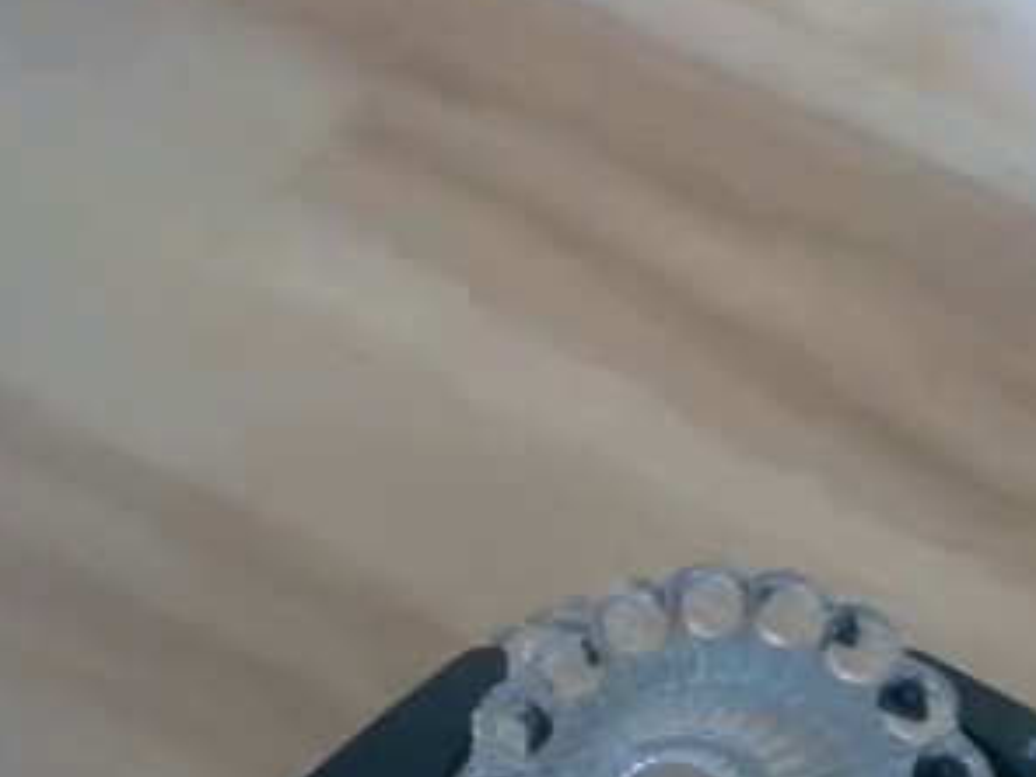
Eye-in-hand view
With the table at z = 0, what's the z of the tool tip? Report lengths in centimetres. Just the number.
6.8
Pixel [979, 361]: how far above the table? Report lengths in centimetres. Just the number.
0.0
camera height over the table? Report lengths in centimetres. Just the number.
17.7
